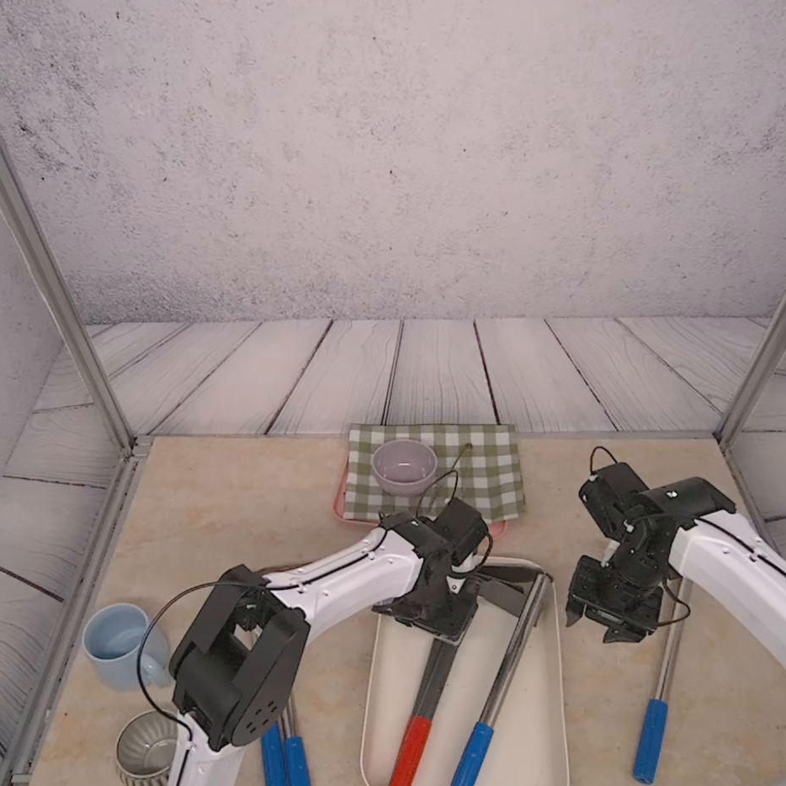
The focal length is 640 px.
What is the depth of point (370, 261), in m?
1.00
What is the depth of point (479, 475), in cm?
116.6
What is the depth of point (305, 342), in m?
1.11
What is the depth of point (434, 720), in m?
0.85
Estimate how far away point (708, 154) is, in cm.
88.0
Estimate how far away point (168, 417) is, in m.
1.24
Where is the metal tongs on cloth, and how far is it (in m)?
(466, 450), 1.187 m
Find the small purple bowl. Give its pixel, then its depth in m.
(395, 464), 1.140 m
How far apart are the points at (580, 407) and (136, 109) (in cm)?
87.8
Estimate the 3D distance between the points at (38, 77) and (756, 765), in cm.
128.6
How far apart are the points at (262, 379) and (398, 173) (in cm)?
44.7
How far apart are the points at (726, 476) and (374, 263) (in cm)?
75.9
